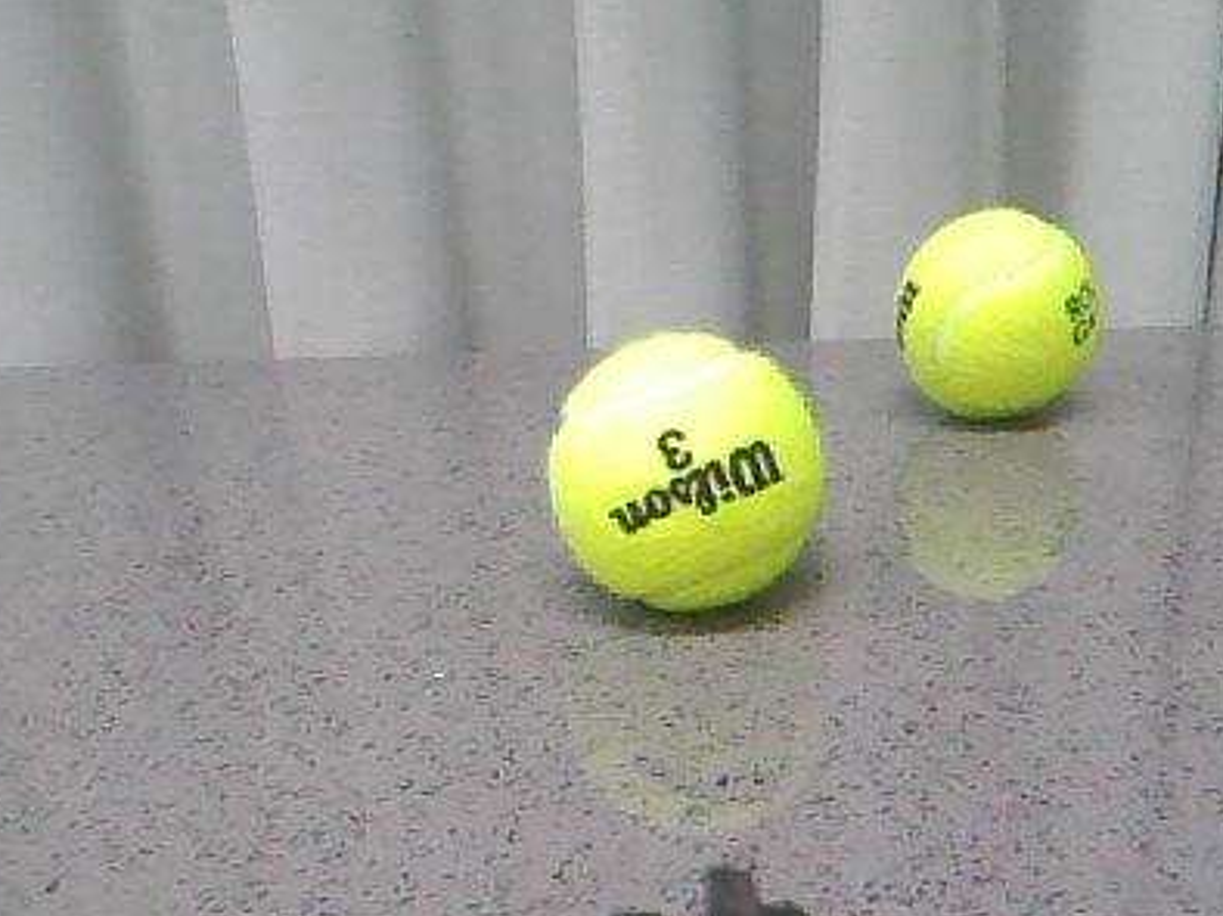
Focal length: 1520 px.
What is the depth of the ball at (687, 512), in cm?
37.3
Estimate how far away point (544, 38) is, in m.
0.61
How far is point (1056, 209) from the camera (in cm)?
64.1
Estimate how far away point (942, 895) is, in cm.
27.1
